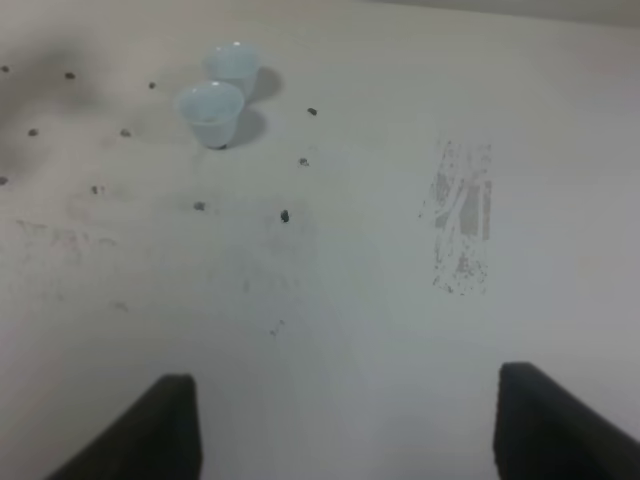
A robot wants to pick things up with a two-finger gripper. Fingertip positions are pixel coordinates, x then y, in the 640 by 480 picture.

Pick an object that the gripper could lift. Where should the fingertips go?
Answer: [[169, 131], [257, 118]]

